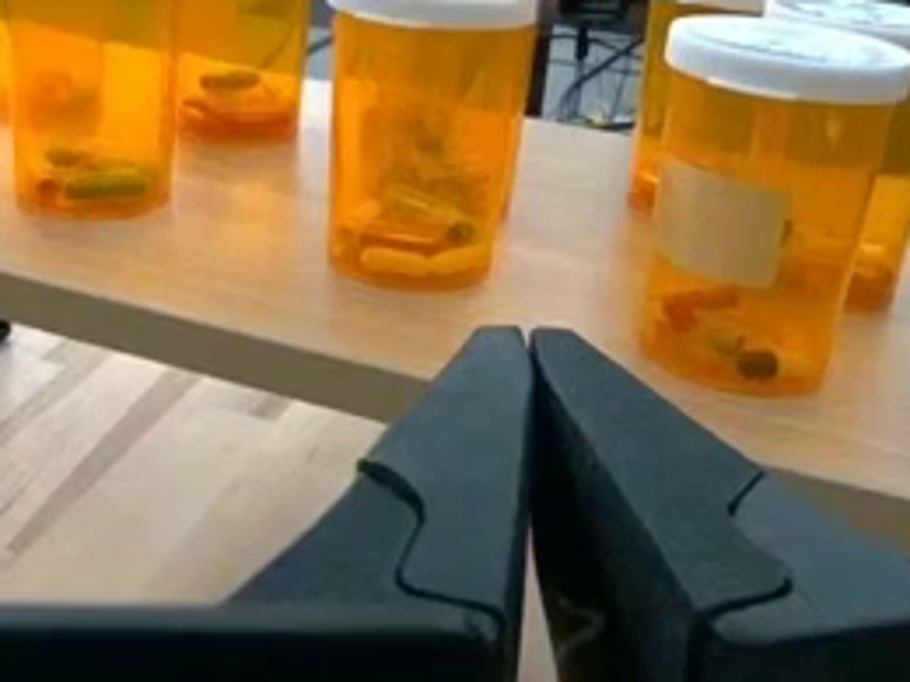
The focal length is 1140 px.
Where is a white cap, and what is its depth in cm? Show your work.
Location: (764, 57)
Edges: (670, 44), (909, 78)
Apparent span = sqrt((909 - 670)^2 + (78 - 44)^2) = 241 px
Physical span: about 4.2 cm
Distance = focal length * physical span / apparent span = 1140 * 4.2 / 241 = 19.9 cm
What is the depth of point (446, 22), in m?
0.227
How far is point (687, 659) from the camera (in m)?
0.060
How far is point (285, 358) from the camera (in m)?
0.221
